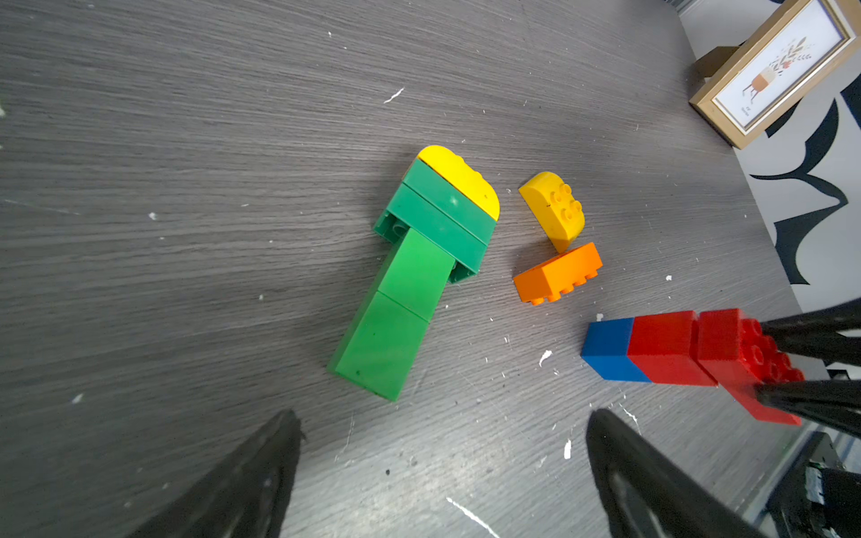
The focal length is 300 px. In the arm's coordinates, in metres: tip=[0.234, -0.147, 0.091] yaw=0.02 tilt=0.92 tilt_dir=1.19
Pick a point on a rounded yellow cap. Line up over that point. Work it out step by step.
Rounded yellow cap: pixel (458, 182)
Spot straight below the gripper: (371, 409)
Offset right in the picture ≈ 0.034 m
Offset up in the picture ≈ 0.118 m
Picture right, in the arm's axes = (cos(yaw), sin(yaw)) = (cos(0.02), sin(0.02)) = (1.000, 0.020)
Picture up, in the arm's axes = (-sin(yaw), cos(yaw)) = (-0.020, 1.000)
Move = offset right × picture right + offset up × picture up = 0.034 × (1.000, 0.020) + 0.118 × (-0.020, 1.000) = (0.032, 0.119) m
Target = tip + move = (0.234, -0.147) + (0.032, 0.119) = (0.266, -0.028) m
Length of the move = √(0.032² + 0.119²) = 0.123 m
Already lined up (within 0.02 m)? 0.123 ≥ 0.02, so no
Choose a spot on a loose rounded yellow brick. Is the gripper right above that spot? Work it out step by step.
Loose rounded yellow brick: pixel (554, 210)
Spot straight below the gripper: (371, 409)
Offset right in the picture ≈ 0.131 m
Offset up in the picture ≈ 0.131 m
Picture right, in the arm's axes = (cos(yaw), sin(yaw)) = (cos(0.02), sin(0.02)) = (1.000, 0.020)
Picture up, in the arm's axes = (-sin(yaw), cos(yaw)) = (-0.020, 1.000)
Move = offset right × picture right + offset up × picture up = 0.131 × (1.000, 0.020) + 0.131 × (-0.020, 1.000) = (0.128, 0.134) m
Target = tip + move = (0.234, -0.147) + (0.128, 0.134) = (0.362, -0.013) m
Length of the move = √(0.128² + 0.134²) = 0.185 m
Lined up (within 0.02 m)? 0.185 ≥ 0.02, so no
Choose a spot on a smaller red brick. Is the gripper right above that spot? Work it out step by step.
Smaller red brick: pixel (666, 346)
Spot straight below the gripper: (371, 409)
Offset right in the picture ≈ 0.170 m
Offset up in the picture ≈ 0.031 m
Picture right, in the arm's axes = (cos(yaw), sin(yaw)) = (cos(0.02), sin(0.02)) = (1.000, 0.020)
Picture up, in the arm's axes = (-sin(yaw), cos(yaw)) = (-0.020, 1.000)
Move = offset right × picture right + offset up × picture up = 0.170 × (1.000, 0.020) + 0.031 × (-0.020, 1.000) = (0.169, 0.034) m
Target = tip + move = (0.234, -0.147) + (0.169, 0.034) = (0.403, -0.113) m
Length of the move = √(0.169² + 0.034²) = 0.172 m
Lined up (within 0.02 m)? 0.172 ≥ 0.02, so no
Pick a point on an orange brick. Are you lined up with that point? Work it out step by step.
Orange brick: pixel (556, 275)
Spot straight below the gripper: (371, 409)
Offset right in the picture ≈ 0.112 m
Offset up in the picture ≈ 0.075 m
Picture right, in the arm's axes = (cos(yaw), sin(yaw)) = (cos(0.02), sin(0.02)) = (1.000, 0.020)
Picture up, in the arm's axes = (-sin(yaw), cos(yaw)) = (-0.020, 1.000)
Move = offset right × picture right + offset up × picture up = 0.112 × (1.000, 0.020) + 0.075 × (-0.020, 1.000) = (0.111, 0.077) m
Target = tip + move = (0.234, -0.147) + (0.111, 0.077) = (0.345, -0.070) m
Length of the move = √(0.111² + 0.077²) = 0.135 m
Lined up (within 0.02 m)? 0.135 ≥ 0.02, so no
